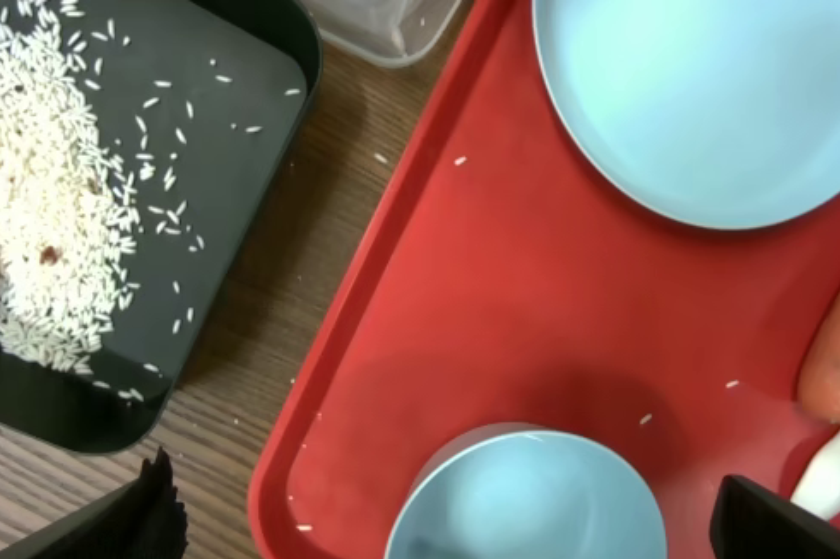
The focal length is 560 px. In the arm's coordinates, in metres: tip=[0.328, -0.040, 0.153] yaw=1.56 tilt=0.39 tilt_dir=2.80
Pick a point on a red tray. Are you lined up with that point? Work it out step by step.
Red tray: at (570, 315)
Where the gripper would land: (397, 351)
Error right in the image ≈ 0.082 m
Error up in the image ≈ 0.016 m
Image right, in the arm's axes = (cos(yaw), sin(yaw)) = (cos(1.56), sin(1.56)) = (0.011, 1.000)
Image up, in the arm's axes = (-sin(yaw), cos(yaw)) = (-1.000, 0.011)
Move = error right * image right + error up * image up = 0.082 * (0.011, 1.000) + 0.016 * (-1.000, 0.011) = (-0.015, 0.082) m
Goal = tip + move = (0.328, -0.040) + (-0.015, 0.082) = (0.313, 0.042) m
Distance to move = sqrt((-0.015)^2 + 0.082^2) = 0.083 m
Lined up (within 0.02 m)? 0.083 >= 0.02, so no
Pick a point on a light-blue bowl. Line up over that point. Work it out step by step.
Light-blue bowl: at (733, 100)
Where the gripper would land: (397, 351)
Error right in the image ≈ 0.158 m
Error up in the image ≈ 0.119 m
Image right, in the arm's axes = (cos(yaw), sin(yaw)) = (cos(1.56), sin(1.56)) = (0.011, 1.000)
Image up, in the arm's axes = (-sin(yaw), cos(yaw)) = (-1.000, 0.011)
Move = error right * image right + error up * image up = 0.158 * (0.011, 1.000) + 0.119 * (-1.000, 0.011) = (-0.117, 0.159) m
Goal = tip + move = (0.328, -0.040) + (-0.117, 0.159) = (0.211, 0.119) m
Distance to move = sqrt((-0.117)^2 + 0.159^2) = 0.197 m
Lined up already (within 0.02 m)? 0.197 >= 0.02, so no
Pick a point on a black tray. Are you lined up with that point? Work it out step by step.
Black tray: at (259, 35)
Where the gripper would land: (397, 351)
Error right in the image ≈ -0.058 m
Error up in the image ≈ 0.134 m
Image right, in the arm's axes = (cos(yaw), sin(yaw)) = (cos(1.56), sin(1.56)) = (0.011, 1.000)
Image up, in the arm's axes = (-sin(yaw), cos(yaw)) = (-1.000, 0.011)
Move = error right * image right + error up * image up = -0.058 * (0.011, 1.000) + 0.134 * (-1.000, 0.011) = (-0.135, -0.057) m
Goal = tip + move = (0.328, -0.040) + (-0.135, -0.057) = (0.193, -0.097) m
Distance to move = sqrt((-0.135)^2 + (-0.057)^2) = 0.147 m
Lined up (within 0.02 m)? 0.147 >= 0.02, so no
